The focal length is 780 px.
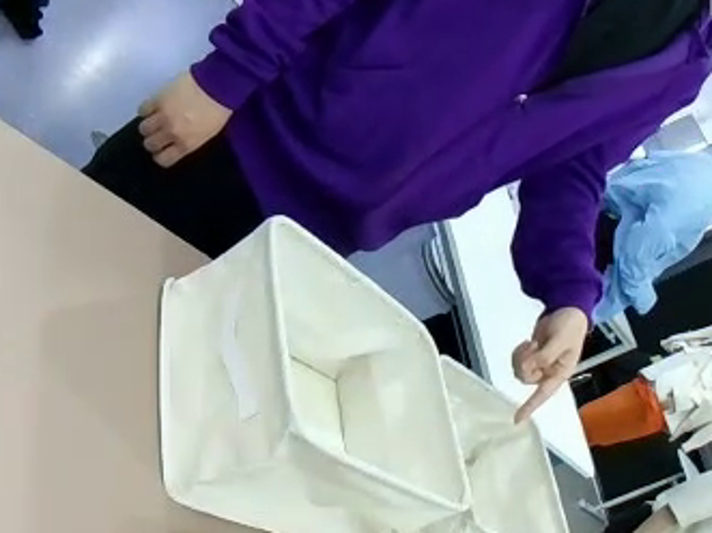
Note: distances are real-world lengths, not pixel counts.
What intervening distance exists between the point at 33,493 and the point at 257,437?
17.0cm

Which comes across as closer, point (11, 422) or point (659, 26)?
point (11, 422)

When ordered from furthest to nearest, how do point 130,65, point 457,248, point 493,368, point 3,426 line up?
point 130,65 > point 457,248 > point 493,368 > point 3,426

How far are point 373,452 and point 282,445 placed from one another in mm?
276

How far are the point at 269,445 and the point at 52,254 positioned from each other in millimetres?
233

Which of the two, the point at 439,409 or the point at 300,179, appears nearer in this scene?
the point at 439,409

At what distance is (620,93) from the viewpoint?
0.827 meters

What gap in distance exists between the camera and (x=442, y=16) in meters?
0.751

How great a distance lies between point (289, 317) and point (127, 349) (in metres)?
0.188

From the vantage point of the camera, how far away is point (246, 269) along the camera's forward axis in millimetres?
645

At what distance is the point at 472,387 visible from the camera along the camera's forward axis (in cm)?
97.4

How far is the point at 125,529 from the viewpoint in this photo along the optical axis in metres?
0.525

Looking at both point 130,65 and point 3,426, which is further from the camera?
point 130,65

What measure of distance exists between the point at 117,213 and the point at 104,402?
0.646 ft

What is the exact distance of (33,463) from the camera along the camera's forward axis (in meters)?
0.485

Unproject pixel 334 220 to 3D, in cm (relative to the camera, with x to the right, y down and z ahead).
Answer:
(-2.6, -5.6, 94.5)

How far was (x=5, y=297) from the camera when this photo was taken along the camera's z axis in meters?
0.532

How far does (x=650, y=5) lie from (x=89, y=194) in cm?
58.6

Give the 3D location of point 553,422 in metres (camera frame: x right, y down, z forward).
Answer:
(0.452, 0.352, 1.715)

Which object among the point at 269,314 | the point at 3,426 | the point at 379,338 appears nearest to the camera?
the point at 3,426

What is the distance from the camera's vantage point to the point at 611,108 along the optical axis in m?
0.845

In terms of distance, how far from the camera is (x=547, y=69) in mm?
800

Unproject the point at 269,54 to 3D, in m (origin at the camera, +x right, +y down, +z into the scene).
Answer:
(-0.087, -0.212, 0.757)
